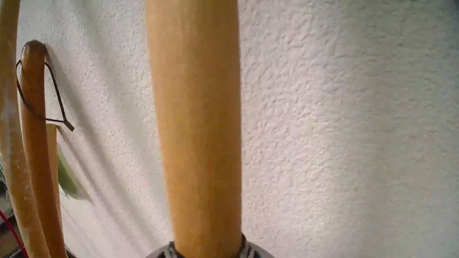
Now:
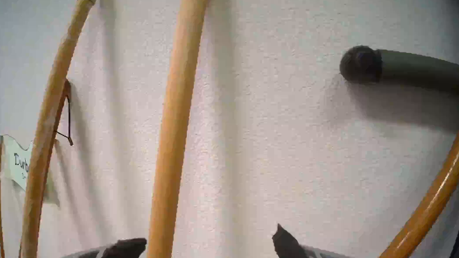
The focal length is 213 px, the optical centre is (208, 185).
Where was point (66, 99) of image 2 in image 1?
[48, 69]
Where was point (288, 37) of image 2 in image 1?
out of view
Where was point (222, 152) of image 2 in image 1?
[322, 91]
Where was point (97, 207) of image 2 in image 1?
[129, 204]
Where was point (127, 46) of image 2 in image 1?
out of view
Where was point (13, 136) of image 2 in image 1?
hidden
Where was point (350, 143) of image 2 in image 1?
out of view
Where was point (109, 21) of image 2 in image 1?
out of view
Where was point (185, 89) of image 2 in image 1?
out of view
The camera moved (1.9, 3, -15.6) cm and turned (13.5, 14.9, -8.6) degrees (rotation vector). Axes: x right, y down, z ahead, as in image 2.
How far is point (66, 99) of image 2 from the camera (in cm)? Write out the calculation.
In image 1: (48, 69)
Lens distortion: too large to triangulate
Estimated depth ≈ 37.6 cm
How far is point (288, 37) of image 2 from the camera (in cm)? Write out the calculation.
In image 1: out of view, so can't triangulate
Estimated depth ≈ 22.7 cm
